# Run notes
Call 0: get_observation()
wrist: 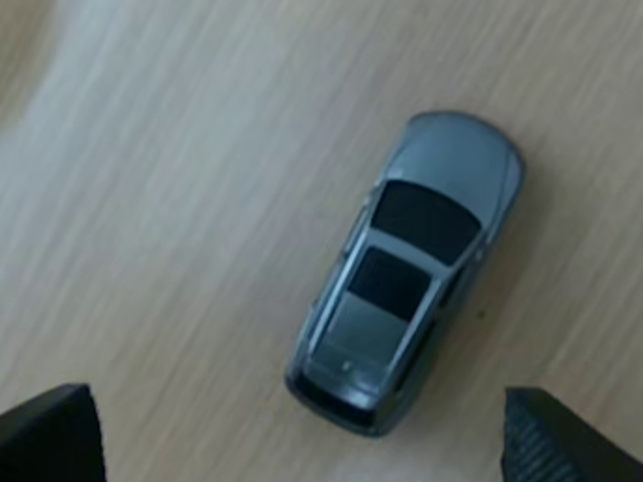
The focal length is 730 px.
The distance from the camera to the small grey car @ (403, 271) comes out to 134 millimeters.
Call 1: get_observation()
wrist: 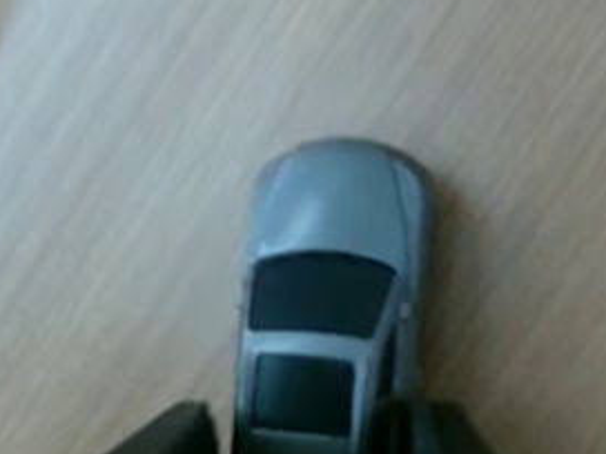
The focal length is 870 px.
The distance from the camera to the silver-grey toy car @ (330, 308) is 111 millimeters.
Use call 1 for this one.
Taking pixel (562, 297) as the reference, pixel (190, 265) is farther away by 24 millimeters.
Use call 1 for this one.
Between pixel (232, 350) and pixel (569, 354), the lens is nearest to pixel (569, 354).
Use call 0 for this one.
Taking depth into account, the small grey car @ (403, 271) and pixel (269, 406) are 51 millimeters apart.
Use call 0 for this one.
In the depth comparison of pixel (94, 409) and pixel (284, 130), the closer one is pixel (94, 409).
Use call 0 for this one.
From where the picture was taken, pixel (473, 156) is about 136 millimeters away.
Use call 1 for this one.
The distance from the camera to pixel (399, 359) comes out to 112 millimeters.
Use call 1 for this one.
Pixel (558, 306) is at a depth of 122 millimeters.
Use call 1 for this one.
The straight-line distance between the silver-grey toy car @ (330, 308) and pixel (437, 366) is 26 millimeters.
